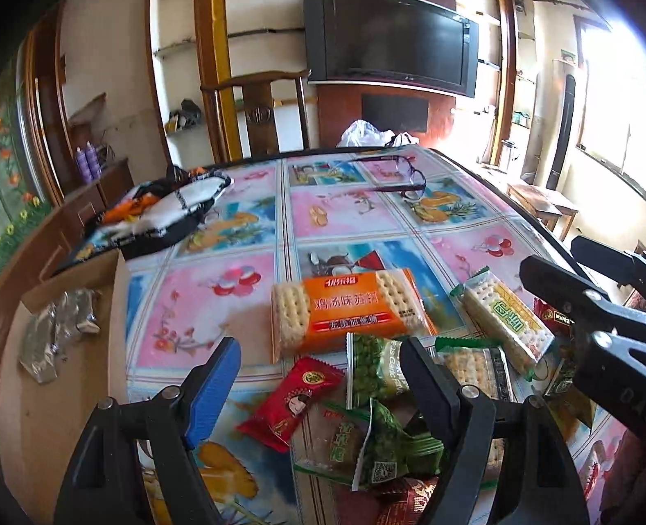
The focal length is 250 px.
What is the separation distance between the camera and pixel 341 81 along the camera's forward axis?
115.2 cm

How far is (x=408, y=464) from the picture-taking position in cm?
8.7

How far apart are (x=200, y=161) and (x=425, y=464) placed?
1.606 m

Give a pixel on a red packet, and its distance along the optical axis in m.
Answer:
(288,400), 0.128 m

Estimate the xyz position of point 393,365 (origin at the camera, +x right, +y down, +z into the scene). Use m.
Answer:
(0.042, 0.061, 0.136)

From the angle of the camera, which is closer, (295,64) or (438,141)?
(295,64)

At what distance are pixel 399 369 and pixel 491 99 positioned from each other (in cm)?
238.9

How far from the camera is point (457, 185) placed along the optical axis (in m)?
0.364

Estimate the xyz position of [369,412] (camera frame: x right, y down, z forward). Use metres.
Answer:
(0.025, 0.078, 0.112)

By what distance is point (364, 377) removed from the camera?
0.429 feet

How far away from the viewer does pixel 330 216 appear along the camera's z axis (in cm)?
31.3

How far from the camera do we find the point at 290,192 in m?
0.373

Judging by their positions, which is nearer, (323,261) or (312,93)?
(323,261)

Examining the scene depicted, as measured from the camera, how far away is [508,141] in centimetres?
153.3

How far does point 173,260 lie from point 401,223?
0.280 m

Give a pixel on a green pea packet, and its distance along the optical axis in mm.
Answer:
[375, 369], 133 mm

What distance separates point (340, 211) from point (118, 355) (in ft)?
0.965

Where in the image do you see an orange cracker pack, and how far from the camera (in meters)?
[346,309], 0.174 meters

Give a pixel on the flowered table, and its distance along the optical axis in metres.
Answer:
(342, 209), 0.328 metres

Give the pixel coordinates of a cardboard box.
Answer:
(76, 279)

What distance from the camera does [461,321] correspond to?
18.4 cm

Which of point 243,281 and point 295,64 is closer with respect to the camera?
point 243,281
